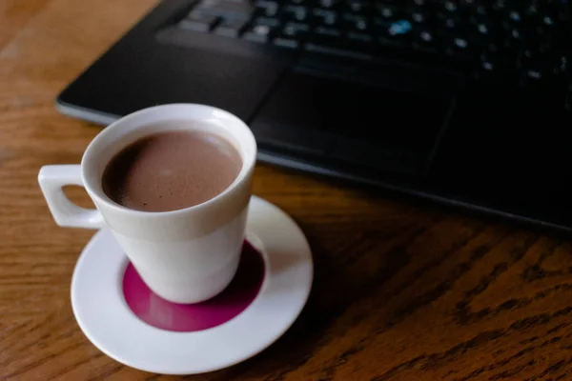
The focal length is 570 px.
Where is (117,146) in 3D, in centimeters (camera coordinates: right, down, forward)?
(-11, -3, 36)

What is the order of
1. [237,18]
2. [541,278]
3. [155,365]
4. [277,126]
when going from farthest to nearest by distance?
[237,18], [277,126], [541,278], [155,365]

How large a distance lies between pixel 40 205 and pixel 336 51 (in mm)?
298

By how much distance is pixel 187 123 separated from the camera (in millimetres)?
381

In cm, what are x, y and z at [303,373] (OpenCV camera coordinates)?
(1, 11, 34)

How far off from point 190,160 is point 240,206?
2.2 inches

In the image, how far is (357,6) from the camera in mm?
595

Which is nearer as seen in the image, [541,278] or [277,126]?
[541,278]

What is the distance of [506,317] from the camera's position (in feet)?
1.18

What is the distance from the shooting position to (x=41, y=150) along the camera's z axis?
0.50 meters

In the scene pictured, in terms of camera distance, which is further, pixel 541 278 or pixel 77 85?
pixel 77 85

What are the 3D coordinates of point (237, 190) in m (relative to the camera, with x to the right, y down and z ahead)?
(-0.03, 0.00, 0.31)

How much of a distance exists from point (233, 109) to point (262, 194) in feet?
0.29

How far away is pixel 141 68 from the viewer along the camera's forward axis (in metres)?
0.54

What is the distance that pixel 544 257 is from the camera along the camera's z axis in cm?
40

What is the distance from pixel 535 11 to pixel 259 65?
276 millimetres

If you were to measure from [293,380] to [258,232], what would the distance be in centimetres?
11

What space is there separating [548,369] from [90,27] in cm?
59

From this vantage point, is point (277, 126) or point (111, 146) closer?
point (111, 146)

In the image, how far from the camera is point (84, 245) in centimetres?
42

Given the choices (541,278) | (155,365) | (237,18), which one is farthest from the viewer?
(237,18)

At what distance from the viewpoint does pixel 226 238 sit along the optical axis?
0.34m

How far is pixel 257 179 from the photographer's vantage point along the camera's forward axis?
1.52ft
